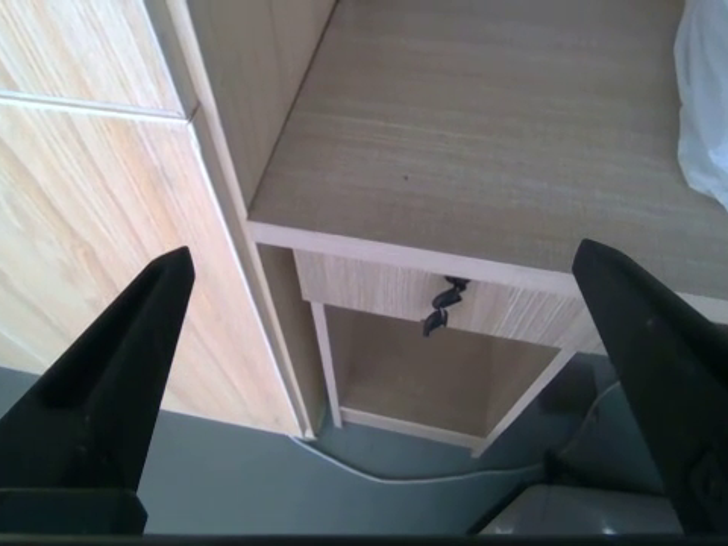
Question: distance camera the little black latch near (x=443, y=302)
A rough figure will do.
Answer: 16in

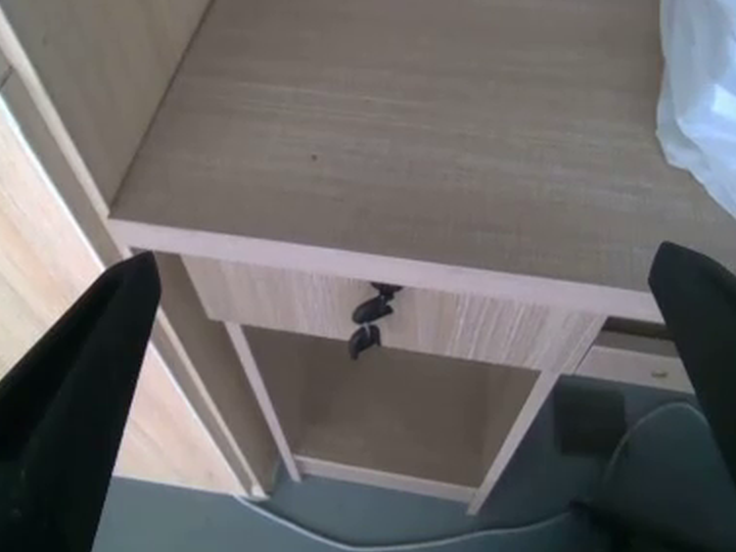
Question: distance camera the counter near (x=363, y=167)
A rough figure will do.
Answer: 16in

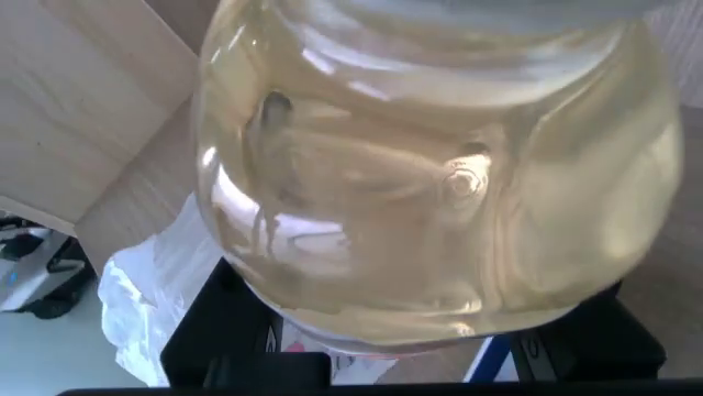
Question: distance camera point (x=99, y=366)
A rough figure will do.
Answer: 51in

